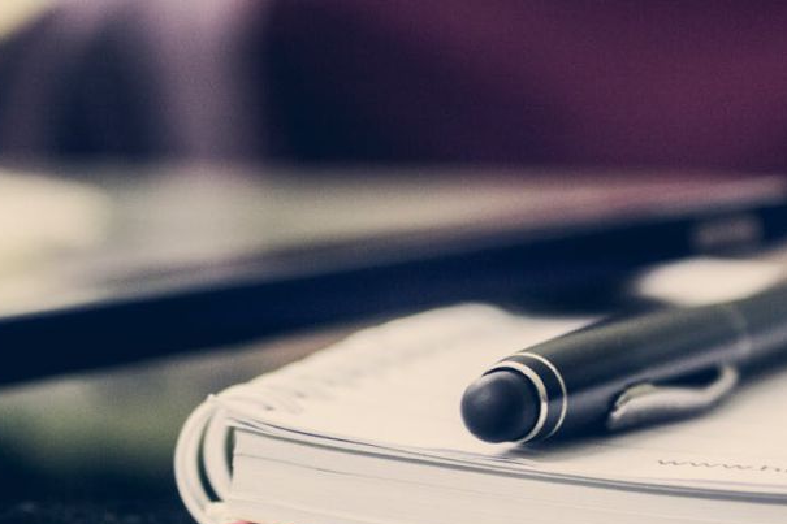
**Question:** the pen clip further than 40 cm from cam
Format: JSON
**Answer:** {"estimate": false}

**Question:** Find out if the pen located at (645, 364) is farther than 20 cm from the camera
Format: JSON
**Answer:** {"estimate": true}

**Question:** Distance of the rounded pen end located at (501, 407) relative to the pen located at (645, 364) (cm)? Format: JSON
**Answer:** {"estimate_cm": 2.7}

**Question:** How far is the rounded pen end from where the picture was taken (cm)? Format: JSON
**Answer:** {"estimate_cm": 23.5}

